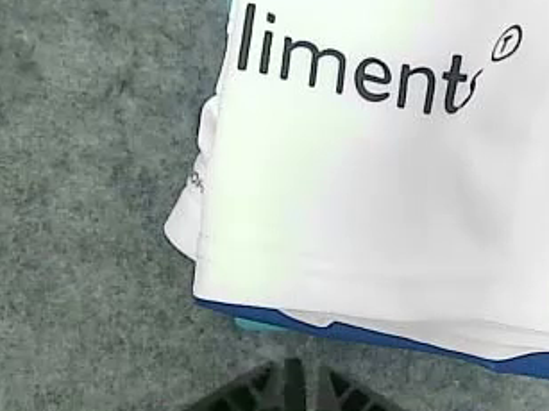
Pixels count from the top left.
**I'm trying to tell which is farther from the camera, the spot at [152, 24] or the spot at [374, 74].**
spot at [152, 24]

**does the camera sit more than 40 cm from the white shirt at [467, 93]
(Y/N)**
N

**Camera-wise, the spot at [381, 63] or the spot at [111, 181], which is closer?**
spot at [381, 63]

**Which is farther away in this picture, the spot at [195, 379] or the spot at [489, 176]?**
spot at [195, 379]

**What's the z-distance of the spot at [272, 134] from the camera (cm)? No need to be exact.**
22

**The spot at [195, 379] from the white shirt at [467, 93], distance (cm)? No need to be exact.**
13

